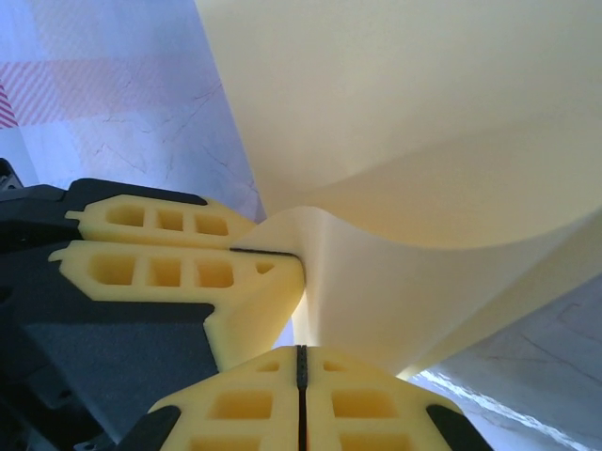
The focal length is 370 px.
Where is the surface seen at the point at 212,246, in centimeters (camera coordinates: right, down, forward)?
(-2.4, 0.6, 10.3)

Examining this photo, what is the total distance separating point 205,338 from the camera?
8.3cm

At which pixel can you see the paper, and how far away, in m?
(422, 141), 0.073 m

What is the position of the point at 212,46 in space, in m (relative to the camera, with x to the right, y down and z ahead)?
(-0.026, -0.056, 0.114)

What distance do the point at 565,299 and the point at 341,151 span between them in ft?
0.18

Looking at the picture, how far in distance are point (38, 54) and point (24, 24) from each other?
2.3 cm

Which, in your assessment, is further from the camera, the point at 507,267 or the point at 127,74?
the point at 127,74

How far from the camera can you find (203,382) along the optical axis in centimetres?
7.1

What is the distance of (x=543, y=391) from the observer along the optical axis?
0.07 metres

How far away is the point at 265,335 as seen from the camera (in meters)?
0.10

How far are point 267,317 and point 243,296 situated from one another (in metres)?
0.01

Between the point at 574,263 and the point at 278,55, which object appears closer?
the point at 574,263

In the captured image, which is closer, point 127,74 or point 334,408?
point 334,408

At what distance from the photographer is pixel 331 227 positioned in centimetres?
9.6

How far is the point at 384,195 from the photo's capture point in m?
0.08

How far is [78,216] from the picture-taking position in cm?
9.5

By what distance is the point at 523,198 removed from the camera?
0.206ft

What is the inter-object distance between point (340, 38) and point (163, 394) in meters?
0.09
